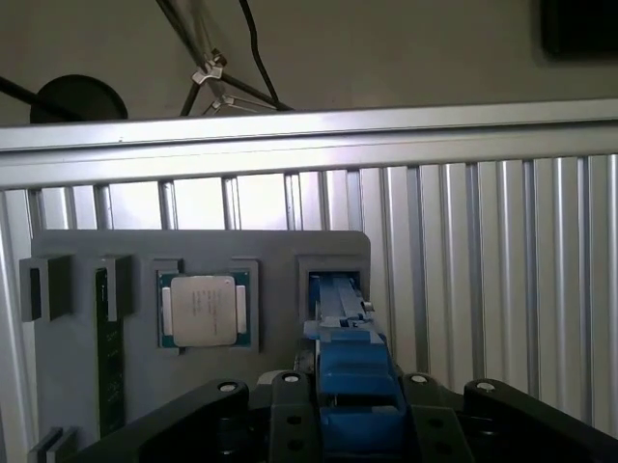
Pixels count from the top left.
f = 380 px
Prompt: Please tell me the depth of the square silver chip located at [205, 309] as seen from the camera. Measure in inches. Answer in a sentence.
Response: The camera sees the square silver chip located at [205, 309] at a depth of 9.0 inches.

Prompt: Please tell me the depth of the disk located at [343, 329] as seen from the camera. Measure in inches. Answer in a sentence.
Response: The camera sees the disk located at [343, 329] at a depth of 5.2 inches.

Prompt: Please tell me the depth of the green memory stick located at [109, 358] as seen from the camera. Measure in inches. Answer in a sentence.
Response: The camera sees the green memory stick located at [109, 358] at a depth of 8.7 inches.

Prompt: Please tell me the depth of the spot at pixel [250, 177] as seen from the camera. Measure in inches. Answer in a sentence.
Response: The camera sees the spot at pixel [250, 177] at a depth of 9.7 inches.

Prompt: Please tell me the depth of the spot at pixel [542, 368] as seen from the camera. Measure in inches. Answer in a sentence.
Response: The camera sees the spot at pixel [542, 368] at a depth of 10.5 inches.

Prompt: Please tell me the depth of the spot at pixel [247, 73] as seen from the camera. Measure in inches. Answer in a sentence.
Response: The camera sees the spot at pixel [247, 73] at a depth of 40.5 inches.

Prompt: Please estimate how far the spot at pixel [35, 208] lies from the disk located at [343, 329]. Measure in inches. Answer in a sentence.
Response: The vector from the spot at pixel [35, 208] to the disk located at [343, 329] has a length of 8.6 inches.

